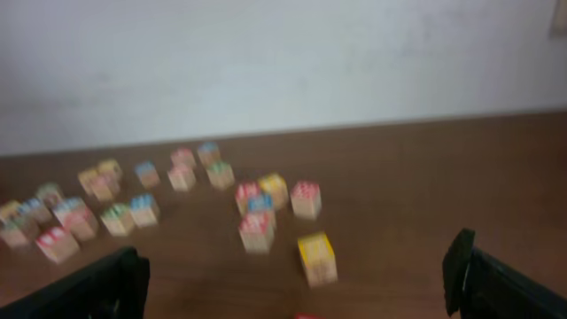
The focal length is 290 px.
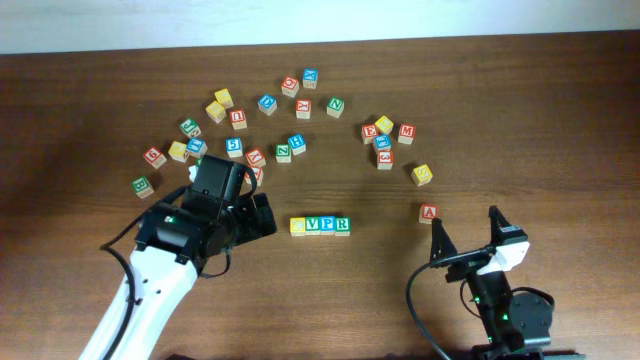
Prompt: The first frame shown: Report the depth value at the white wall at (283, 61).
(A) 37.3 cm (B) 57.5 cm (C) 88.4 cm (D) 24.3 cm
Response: (B) 57.5 cm

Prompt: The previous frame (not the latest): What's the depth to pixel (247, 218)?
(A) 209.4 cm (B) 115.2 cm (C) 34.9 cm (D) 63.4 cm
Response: (C) 34.9 cm

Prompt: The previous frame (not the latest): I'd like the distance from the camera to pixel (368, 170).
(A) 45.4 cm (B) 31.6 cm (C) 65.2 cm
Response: (A) 45.4 cm

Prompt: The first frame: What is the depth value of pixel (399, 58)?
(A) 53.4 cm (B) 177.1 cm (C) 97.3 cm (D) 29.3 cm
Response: (A) 53.4 cm

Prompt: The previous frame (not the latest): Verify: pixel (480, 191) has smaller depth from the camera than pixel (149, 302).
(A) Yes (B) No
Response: (B) No

